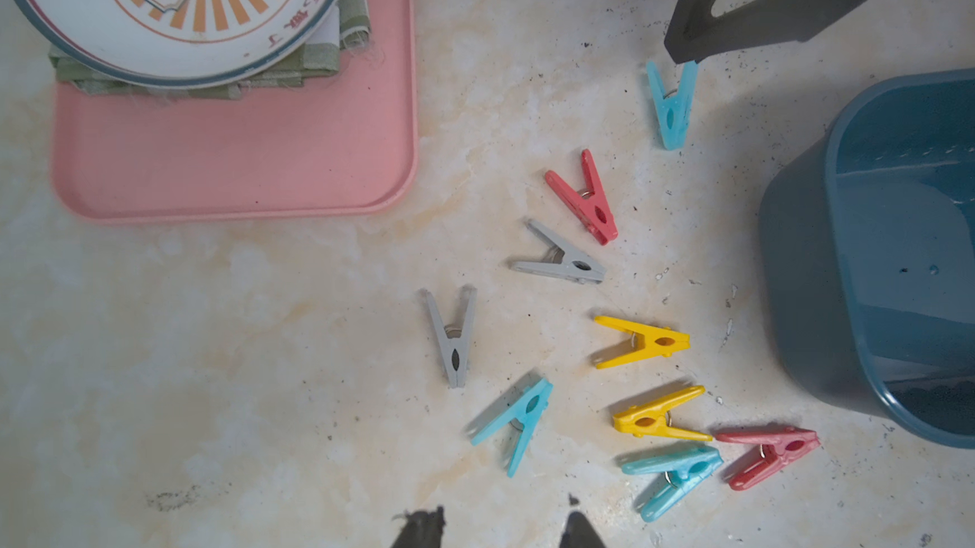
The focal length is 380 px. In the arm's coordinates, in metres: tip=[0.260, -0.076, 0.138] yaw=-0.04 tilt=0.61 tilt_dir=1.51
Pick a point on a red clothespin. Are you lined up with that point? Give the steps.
Red clothespin: at (587, 204)
Going straight down, the gripper lands at: (483, 433)
Gap right in the picture ~ 0.063 m
Gap up in the picture ~ 0.124 m
Picture right, in the arm's axes = (cos(yaw), sin(yaw)) = (cos(-0.04), sin(-0.04)) = (0.999, -0.040)
Picture up, in the arm's axes = (-sin(yaw), cos(yaw)) = (0.040, 0.999)
Move = gap right * picture right + gap up * picture up = 0.063 * (0.999, -0.040) + 0.124 * (0.040, 0.999) = (0.068, 0.121) m
Goal = tip + move = (0.260, -0.076) + (0.068, 0.121) = (0.328, 0.045) m
Length of the move = sqrt(0.068**2 + 0.121**2) = 0.139 m
Lined up (within 0.02 m)? 0.139 >= 0.02, so no
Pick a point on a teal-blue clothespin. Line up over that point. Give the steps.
Teal-blue clothespin: at (524, 411)
Going straight down, the gripper lands at: (483, 433)
Gap right in the picture ~ 0.024 m
Gap up in the picture ~ 0.011 m
Picture right, in the arm's axes = (cos(yaw), sin(yaw)) = (cos(-0.04), sin(-0.04)) = (0.999, -0.040)
Picture up, in the arm's axes = (-sin(yaw), cos(yaw)) = (0.040, 0.999)
Move = gap right * picture right + gap up * picture up = 0.024 * (0.999, -0.040) + 0.011 * (0.040, 0.999) = (0.024, 0.010) m
Goal = tip + move = (0.260, -0.076) + (0.024, 0.010) = (0.284, -0.066) m
Length of the move = sqrt(0.024**2 + 0.010**2) = 0.026 m
Lined up to begin with (within 0.02 m)? 0.026 >= 0.02, so no
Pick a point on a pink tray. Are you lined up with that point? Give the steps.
Pink tray: at (315, 148)
Going straight down, the gripper lands at: (483, 433)
Gap right in the picture ~ -0.106 m
Gap up in the picture ~ 0.162 m
Picture right, in the arm's axes = (cos(yaw), sin(yaw)) = (cos(-0.04), sin(-0.04)) = (0.999, -0.040)
Picture up, in the arm's axes = (-sin(yaw), cos(yaw)) = (0.040, 0.999)
Move = gap right * picture right + gap up * picture up = -0.106 * (0.999, -0.040) + 0.162 * (0.040, 0.999) = (-0.099, 0.166) m
Goal = tip + move = (0.260, -0.076) + (-0.099, 0.166) = (0.161, 0.090) m
Length of the move = sqrt((-0.099)**2 + 0.166**2) = 0.193 m
Lined up (within 0.02 m)? 0.193 >= 0.02, so no
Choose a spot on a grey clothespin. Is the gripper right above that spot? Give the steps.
Grey clothespin: at (572, 265)
Going straight down, the gripper lands at: (483, 433)
Gap right in the picture ~ 0.052 m
Gap up in the picture ~ 0.089 m
Picture right, in the arm's axes = (cos(yaw), sin(yaw)) = (cos(-0.04), sin(-0.04)) = (0.999, -0.040)
Picture up, in the arm's axes = (-sin(yaw), cos(yaw)) = (0.040, 0.999)
Move = gap right * picture right + gap up * picture up = 0.052 * (0.999, -0.040) + 0.089 * (0.040, 0.999) = (0.056, 0.087) m
Goal = tip + move = (0.260, -0.076) + (0.056, 0.087) = (0.316, 0.011) m
Length of the move = sqrt(0.056**2 + 0.087**2) = 0.103 m
Lined up (within 0.02 m)? 0.103 >= 0.02, so no
